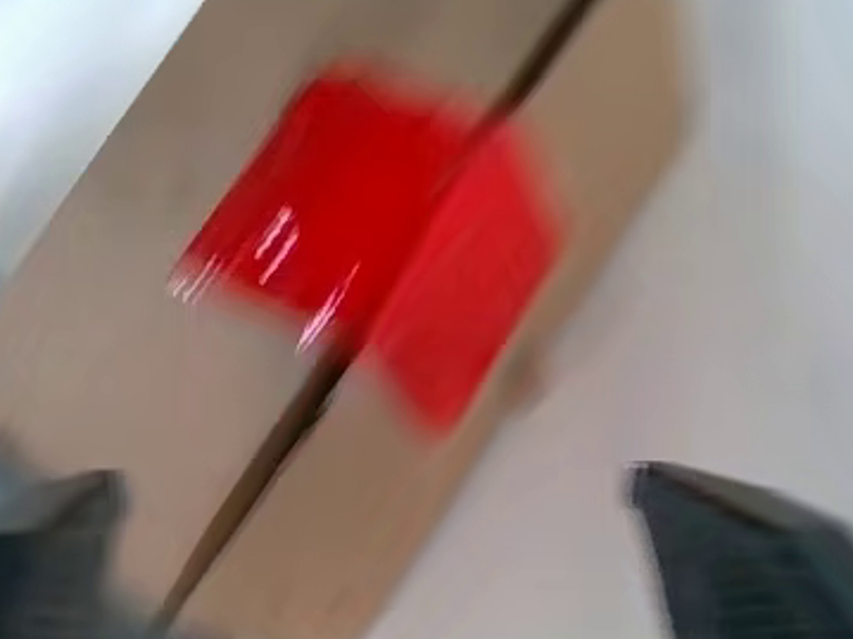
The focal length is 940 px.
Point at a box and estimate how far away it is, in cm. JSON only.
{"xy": [293, 490], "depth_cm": 15.6}
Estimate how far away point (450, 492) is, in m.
0.193
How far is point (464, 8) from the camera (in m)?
0.167
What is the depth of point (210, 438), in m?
0.156
